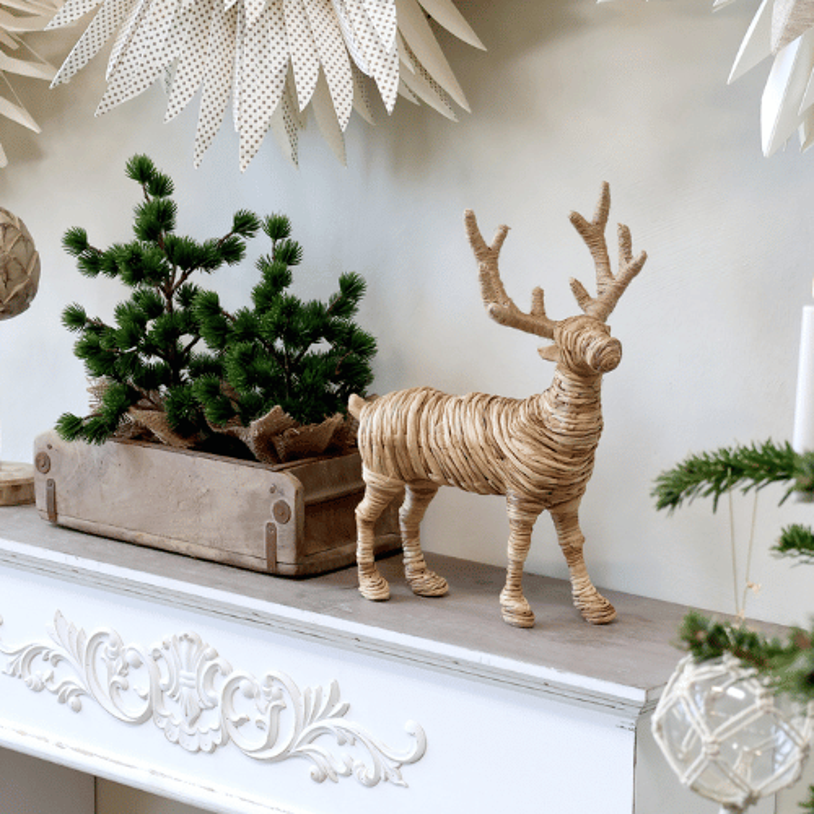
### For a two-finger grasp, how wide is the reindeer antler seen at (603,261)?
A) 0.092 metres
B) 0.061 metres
B) 0.061 metres

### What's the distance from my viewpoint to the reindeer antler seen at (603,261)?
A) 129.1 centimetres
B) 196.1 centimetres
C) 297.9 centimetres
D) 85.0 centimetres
A) 129.1 centimetres

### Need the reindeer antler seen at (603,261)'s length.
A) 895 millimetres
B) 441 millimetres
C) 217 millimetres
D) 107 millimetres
D) 107 millimetres

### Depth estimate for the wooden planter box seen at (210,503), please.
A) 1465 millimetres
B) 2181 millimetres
A) 1465 millimetres

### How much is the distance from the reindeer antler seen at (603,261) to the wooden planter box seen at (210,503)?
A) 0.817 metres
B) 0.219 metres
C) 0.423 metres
C) 0.423 metres

